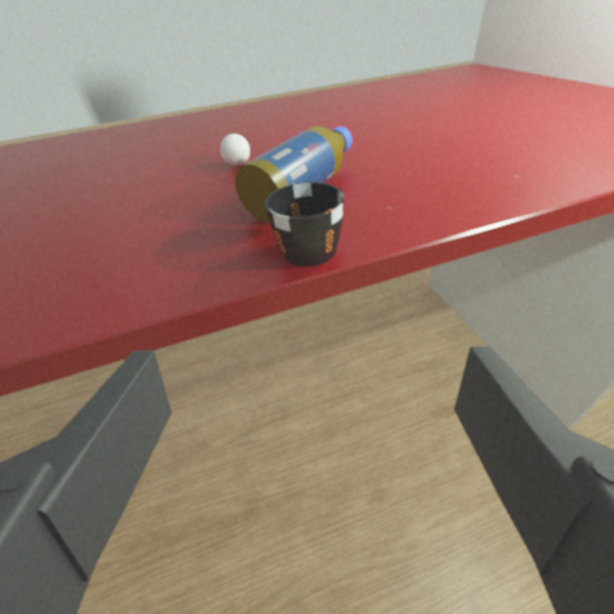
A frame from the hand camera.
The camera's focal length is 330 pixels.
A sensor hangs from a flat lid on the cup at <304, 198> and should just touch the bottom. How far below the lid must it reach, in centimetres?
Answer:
4.9
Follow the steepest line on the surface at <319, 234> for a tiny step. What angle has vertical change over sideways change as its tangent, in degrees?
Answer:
83
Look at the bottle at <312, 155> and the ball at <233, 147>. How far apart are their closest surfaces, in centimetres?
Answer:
8.8
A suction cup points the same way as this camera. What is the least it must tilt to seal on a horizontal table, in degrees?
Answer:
47
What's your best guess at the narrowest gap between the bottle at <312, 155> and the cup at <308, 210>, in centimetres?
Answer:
2.0
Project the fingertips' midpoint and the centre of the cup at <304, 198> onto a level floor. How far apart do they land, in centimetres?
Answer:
20.6
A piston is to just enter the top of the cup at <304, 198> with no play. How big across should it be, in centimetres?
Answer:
6.1
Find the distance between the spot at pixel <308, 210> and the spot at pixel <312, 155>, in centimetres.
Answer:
8.0
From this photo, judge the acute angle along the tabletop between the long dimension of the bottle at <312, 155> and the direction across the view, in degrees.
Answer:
57
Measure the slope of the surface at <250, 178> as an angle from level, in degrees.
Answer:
90
